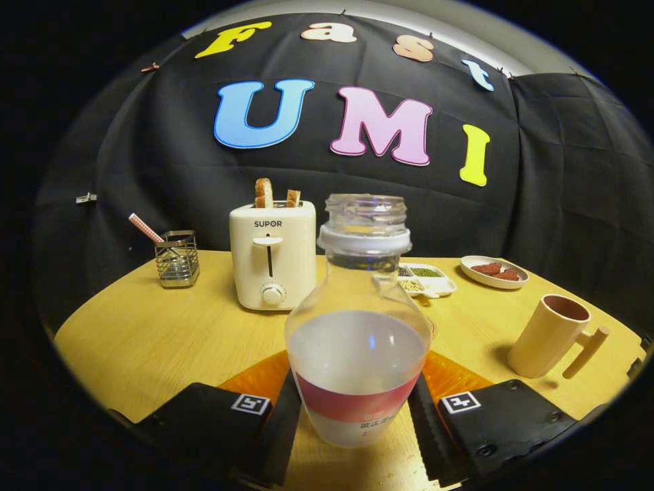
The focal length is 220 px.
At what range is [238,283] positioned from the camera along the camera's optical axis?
0.978 feet

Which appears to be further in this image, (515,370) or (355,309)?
(515,370)

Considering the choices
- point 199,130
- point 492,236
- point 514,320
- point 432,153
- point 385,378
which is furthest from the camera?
point 492,236

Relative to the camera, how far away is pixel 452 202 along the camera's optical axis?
2.373 ft

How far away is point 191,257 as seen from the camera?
0.373 m

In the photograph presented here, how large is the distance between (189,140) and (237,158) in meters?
0.195

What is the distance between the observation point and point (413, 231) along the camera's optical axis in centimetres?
72.4

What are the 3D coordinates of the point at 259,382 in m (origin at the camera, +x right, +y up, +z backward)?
(-0.036, -0.076, -0.087)

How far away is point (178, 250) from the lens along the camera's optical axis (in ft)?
1.186

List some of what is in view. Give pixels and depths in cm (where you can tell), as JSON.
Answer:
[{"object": "beige cup", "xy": [550, 335]}, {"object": "uncapped clear bottle", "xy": [356, 320]}, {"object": "small plate", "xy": [494, 271], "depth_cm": 47.0}, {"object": "divided white dish", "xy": [426, 279], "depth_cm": 42.3}, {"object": "orange coaster", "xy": [254, 378], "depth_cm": 9.0}, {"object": "wooden table", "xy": [142, 341]}]

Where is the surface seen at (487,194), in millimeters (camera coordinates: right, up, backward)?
(671, 262, -750)

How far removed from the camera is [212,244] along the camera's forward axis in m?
0.614

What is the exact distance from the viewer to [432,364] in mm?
94

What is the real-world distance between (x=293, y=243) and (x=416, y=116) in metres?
0.708

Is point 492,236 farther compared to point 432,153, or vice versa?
point 492,236

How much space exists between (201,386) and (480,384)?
131mm

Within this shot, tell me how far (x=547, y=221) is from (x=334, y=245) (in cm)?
120.3

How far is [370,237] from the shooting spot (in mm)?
74
